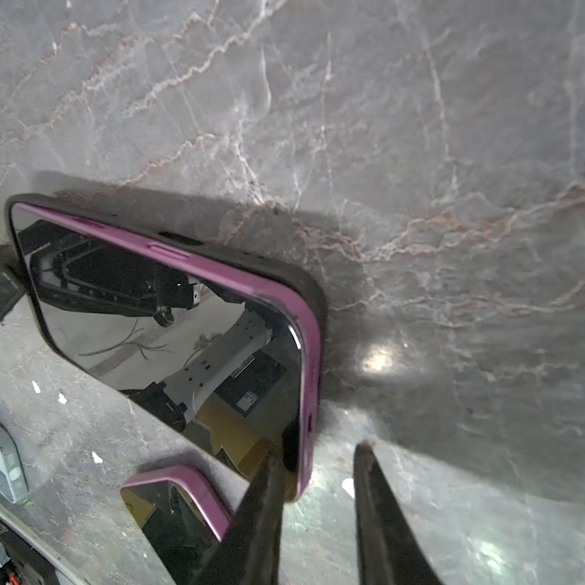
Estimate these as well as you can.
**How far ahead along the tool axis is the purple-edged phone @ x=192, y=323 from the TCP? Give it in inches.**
Close to 1.2 inches.

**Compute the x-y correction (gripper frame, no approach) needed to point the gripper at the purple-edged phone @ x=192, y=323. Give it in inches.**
Move 1.6 inches to the left and 1.0 inches up.

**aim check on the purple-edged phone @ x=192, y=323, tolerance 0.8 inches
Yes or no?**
no

